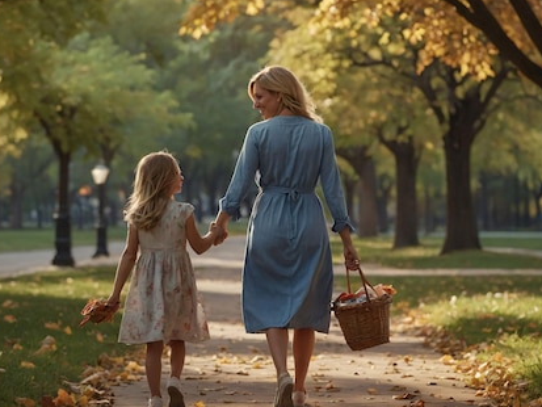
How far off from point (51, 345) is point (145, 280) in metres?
3.49

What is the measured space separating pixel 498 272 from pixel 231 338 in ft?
48.4

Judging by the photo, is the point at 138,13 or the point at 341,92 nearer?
the point at 341,92

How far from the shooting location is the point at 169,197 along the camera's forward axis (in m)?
8.09

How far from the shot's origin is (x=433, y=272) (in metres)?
28.5

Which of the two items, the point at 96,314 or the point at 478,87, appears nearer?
the point at 96,314

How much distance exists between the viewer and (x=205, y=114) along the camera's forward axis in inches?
2425

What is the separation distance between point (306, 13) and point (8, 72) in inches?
432

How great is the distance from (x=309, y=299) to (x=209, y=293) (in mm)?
14476

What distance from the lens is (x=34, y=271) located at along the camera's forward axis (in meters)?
29.0

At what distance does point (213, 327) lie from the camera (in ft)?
51.3

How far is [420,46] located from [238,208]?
24780 mm

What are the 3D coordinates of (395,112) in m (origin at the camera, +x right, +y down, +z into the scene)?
(3.26, -2.38, 34.86)

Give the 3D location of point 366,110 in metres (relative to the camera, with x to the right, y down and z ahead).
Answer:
(2.42, -2.34, 33.68)

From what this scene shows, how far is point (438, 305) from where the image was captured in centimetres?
1746

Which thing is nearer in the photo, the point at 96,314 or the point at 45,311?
the point at 96,314

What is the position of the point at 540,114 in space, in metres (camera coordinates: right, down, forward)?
(7.30, -2.40, 36.27)

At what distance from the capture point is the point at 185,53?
56.5m

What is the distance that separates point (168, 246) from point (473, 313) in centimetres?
779

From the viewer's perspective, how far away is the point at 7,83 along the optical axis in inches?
903

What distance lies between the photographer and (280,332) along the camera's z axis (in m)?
8.02

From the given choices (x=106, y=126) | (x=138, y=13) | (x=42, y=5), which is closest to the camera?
(x=42, y=5)

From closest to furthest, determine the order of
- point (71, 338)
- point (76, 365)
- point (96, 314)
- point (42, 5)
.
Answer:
1. point (96, 314)
2. point (76, 365)
3. point (71, 338)
4. point (42, 5)
